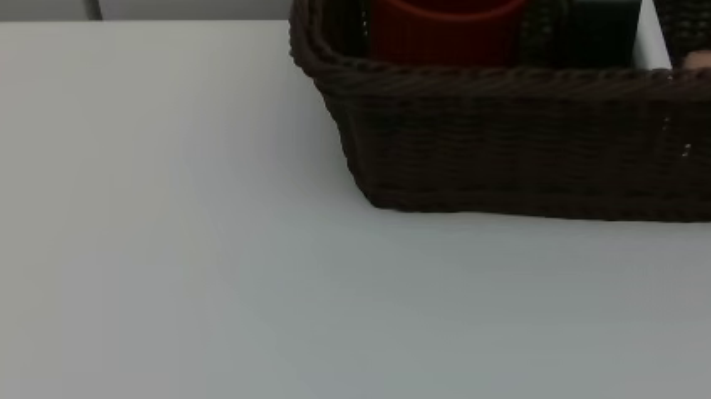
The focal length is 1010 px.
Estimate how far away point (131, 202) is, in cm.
53.4
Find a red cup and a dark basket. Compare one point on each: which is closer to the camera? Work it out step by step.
Red cup: at (448, 0), depth ≈ 53.8 cm
Dark basket: at (669, 145), depth ≈ 47.7 cm
Compare the depths: 47.7 < 53.8
Answer: dark basket
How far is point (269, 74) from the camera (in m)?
0.608
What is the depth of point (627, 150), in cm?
48.2
